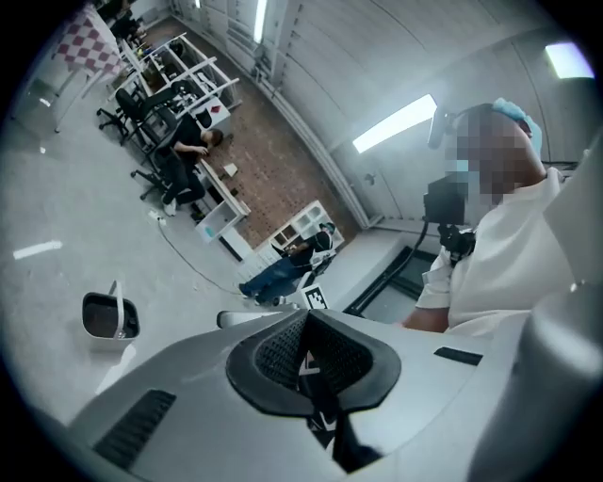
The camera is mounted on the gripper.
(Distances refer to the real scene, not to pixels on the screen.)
Q: dist pixel (400, 217) to pixel (353, 246)? A rough figure will do. Say it as you would aloud.
A: One hundred ten centimetres.
Q: Depth to pixel (353, 246), please. A rough figure will do. Say it as you would aloud.
A: Two hundred ninety-four centimetres.
Q: Please compare pixel (247, 306) and pixel (360, 291) and say which is nearer to the camera.
A: Pixel (247, 306).
Q: What is the distance between the camera and pixel (400, 217)? A rough figure will do. Say it as you would aloud.
A: Two hundred thirty-eight centimetres.
Q: What's the z-distance of pixel (337, 129) from the camera? A rough figure will do. Say it as you would aloud.
A: Two hundred nine centimetres.
Q: Determine whether pixel (288, 164) is located at a distance greater than 500 centimetres from the camera.
A: No.
Q: Can you estimate how far pixel (349, 278) is from pixel (288, 164)? A rough figure will do. Say it as you would aloud.
A: Two hundred thirty-nine centimetres.
